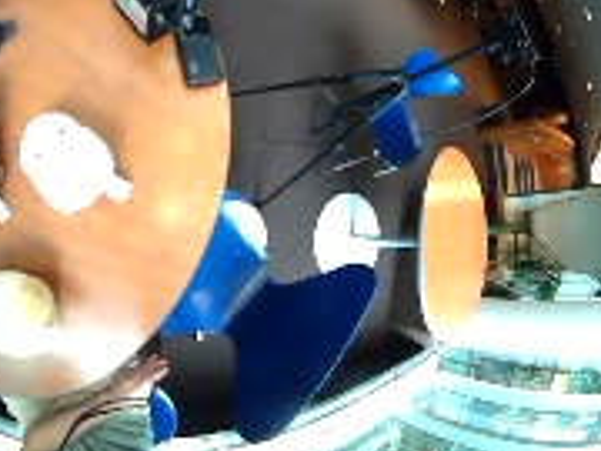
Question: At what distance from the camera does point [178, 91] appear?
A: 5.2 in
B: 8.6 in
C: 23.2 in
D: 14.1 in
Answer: D

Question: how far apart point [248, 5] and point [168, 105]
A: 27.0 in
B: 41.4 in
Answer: B

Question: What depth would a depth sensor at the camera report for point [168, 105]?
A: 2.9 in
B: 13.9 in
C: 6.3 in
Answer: B

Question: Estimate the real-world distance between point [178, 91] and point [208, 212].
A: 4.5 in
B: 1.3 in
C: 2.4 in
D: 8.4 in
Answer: D

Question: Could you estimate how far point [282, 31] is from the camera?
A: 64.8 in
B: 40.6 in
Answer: B

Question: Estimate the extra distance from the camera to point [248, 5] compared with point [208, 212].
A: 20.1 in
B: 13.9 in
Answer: A

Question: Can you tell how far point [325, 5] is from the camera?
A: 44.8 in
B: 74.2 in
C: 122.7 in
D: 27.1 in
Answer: A

